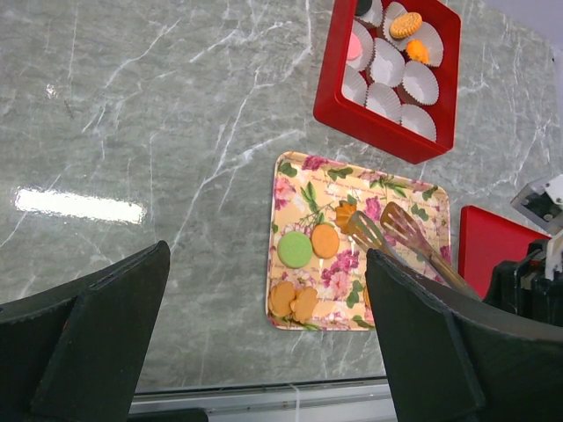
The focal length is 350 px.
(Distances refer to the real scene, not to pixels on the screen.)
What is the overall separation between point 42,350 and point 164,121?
351mm

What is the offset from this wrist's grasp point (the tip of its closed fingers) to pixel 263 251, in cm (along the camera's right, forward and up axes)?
(-1.4, 26.0, -2.8)

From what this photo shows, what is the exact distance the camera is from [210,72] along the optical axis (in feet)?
1.377

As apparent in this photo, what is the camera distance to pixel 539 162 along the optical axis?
0.690m

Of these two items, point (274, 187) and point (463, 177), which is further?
point (463, 177)

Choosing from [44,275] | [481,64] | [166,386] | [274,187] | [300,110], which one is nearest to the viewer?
[44,275]

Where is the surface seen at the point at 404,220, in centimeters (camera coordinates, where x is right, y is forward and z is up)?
(17.8, 49.2, -1.0)

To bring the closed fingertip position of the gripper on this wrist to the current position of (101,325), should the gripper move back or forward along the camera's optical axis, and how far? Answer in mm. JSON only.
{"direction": "back", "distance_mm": 55}

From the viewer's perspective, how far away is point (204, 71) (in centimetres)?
41.7

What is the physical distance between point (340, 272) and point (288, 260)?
79 millimetres

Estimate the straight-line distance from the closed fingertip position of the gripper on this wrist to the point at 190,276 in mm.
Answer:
244

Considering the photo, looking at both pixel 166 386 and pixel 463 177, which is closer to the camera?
pixel 166 386

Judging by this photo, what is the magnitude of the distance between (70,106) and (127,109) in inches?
2.14

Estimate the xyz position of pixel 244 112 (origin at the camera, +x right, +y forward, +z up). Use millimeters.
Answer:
(-44, 430, 127)

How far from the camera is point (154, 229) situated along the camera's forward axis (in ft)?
1.192

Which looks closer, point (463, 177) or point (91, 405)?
point (91, 405)

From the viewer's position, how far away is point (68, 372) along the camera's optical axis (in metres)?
0.079

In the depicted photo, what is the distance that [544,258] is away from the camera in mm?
271

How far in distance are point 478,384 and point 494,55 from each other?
0.814 meters

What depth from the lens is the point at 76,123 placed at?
34.8 cm

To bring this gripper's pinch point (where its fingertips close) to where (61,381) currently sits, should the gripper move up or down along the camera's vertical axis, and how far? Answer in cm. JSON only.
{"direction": "down", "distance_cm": 2.0}

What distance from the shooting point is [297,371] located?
1.323ft

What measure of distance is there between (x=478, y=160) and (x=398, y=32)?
26.3 centimetres

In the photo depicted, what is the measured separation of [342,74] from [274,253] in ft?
0.787

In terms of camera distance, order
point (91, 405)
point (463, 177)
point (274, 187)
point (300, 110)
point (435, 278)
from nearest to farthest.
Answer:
point (91, 405)
point (274, 187)
point (300, 110)
point (435, 278)
point (463, 177)

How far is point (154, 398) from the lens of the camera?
336mm

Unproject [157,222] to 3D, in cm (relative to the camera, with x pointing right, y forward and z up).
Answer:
(-13.1, 36.6, -1.0)
